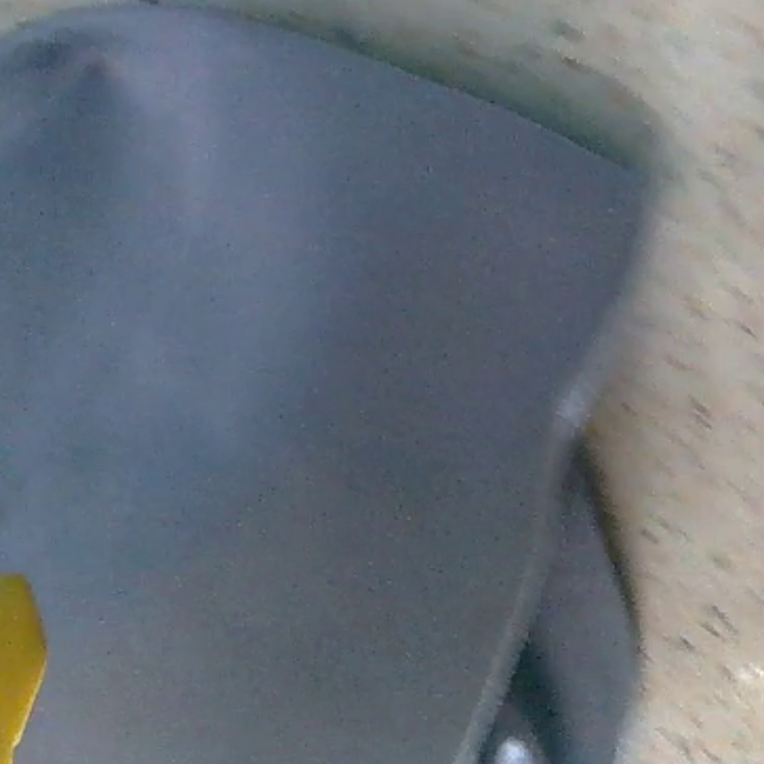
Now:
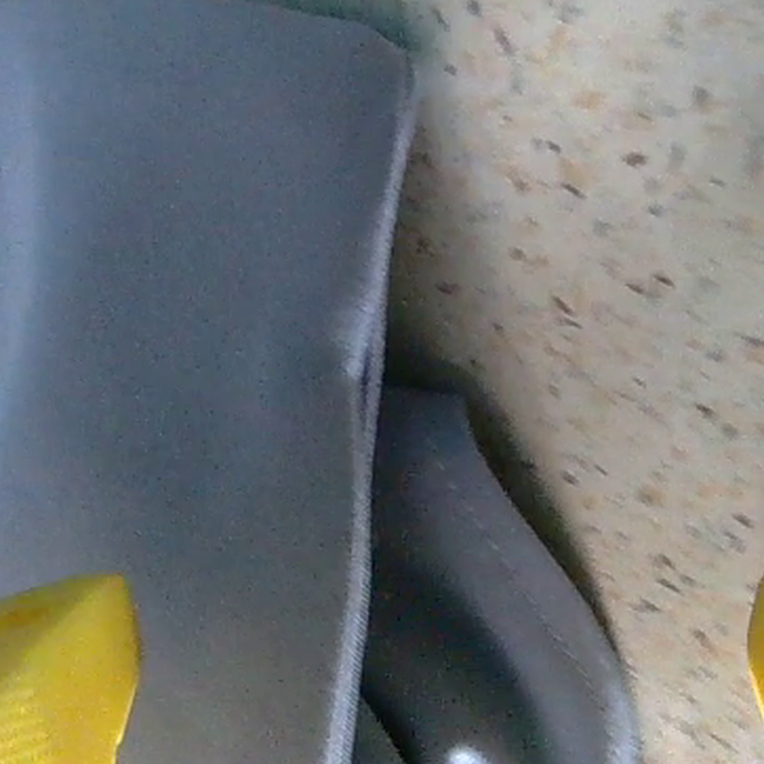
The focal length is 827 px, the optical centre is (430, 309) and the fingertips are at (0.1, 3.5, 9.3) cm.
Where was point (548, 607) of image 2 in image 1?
[607, 633]
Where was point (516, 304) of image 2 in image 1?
[654, 395]
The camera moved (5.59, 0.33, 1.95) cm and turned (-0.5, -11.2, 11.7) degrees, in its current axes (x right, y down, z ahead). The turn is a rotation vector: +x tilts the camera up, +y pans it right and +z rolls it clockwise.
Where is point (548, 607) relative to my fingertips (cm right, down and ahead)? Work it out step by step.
Same point in image 1: (607, 633)
Lens distortion: small
Without the rotation = (607, 633) rotated by (0.5, 11.2, -11.7) degrees = (852, 585)
Parallax in x = 852 - 548 = 304 px
Pixels from centre = 852 - 430 = 422 px
Depth = (focal length * move right - pixels from centre * move ahead) / parallax = (827 * 5.59 - 422 * 1.95) / 304 = (4622.93 - 822.9) / 304 = 3800.03 / 304 = 12.5 cm
Right of the camera = (x - centre x) * depth / focal length = (548 - 430) * 12.5 / 827 = 1.8 cm
Down from the camera = (y - centre y) * depth / focal length = (607 - 309) * 12.5 / 827 = 4.5 cm
From the fingertips = (right, down, depth) - fingertips = (1.8, 4.5, 12.5) - (0.1, 3.5, 9.3) = (1.7, 1.0, 3.2) cm
Between the fingers? no
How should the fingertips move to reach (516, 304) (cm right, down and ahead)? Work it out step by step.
Same point in image 1: (654, 395)
Lens distortion: small
Without the rotation = (654, 395) rotated by (0.5, 11.2, -11.7) degrees = (852, 326)
Parallax in x = 852 - 516 = 336 px
Pixels from centre = 852 - 430 = 422 px
Depth = (focal length * move right - pixels from centre * move ahead) / parallax = (827 * 5.59 - 422 * 1.95) / 336 = (4622.93 - 822.9) / 336 = 3800.03 / 336 = 11.3 cm
Right of the camera = (x - centre x) * depth / focal length = (516 - 430) * 11.3 / 827 = 1.2 cm
Down from the camera = (y - centre y) * depth / focal length = (304 - 309) * 11.3 / 827 = -0.1 cm
From the fingertips = (right, down, depth) - fingertips = (1.2, -0.1, 11.3) - (0.1, 3.5, 9.3) = (1.1, -3.6, 2.0) cm
Between the fingers? no
